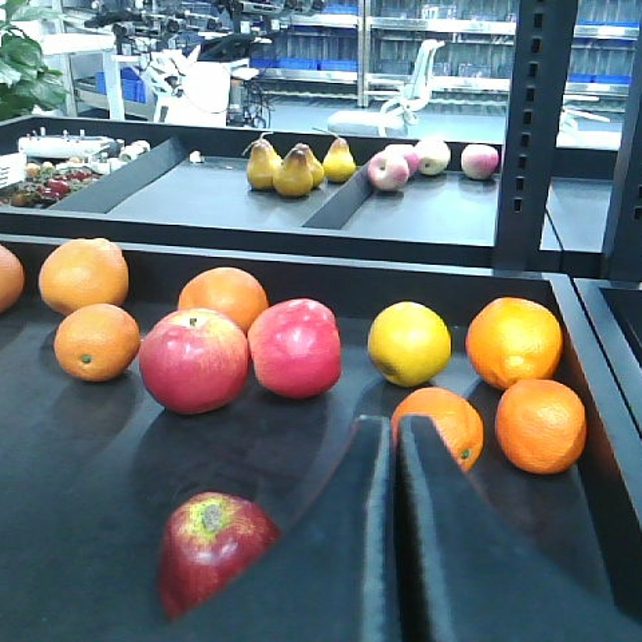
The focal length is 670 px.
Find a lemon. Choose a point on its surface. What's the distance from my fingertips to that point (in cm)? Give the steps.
Where the fingertips would meet: pixel (398, 467), depth: about 12.0 cm
Lemon: pixel (409, 344), depth: about 63.3 cm
Forward = object depth - fingertip depth = 63.3 - 12.0 = 51.3 cm
Right of the fingertips: about 1.1 cm
Down from the fingertips: about 1.1 cm
Total distance = sqrt(forward^2 + right^2 + down^2) = sqrt(51.3^2 + 1.1^2 + 1.1^2) = 51.3 cm
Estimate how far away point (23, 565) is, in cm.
44.1
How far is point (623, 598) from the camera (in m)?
0.43
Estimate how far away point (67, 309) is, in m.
0.74
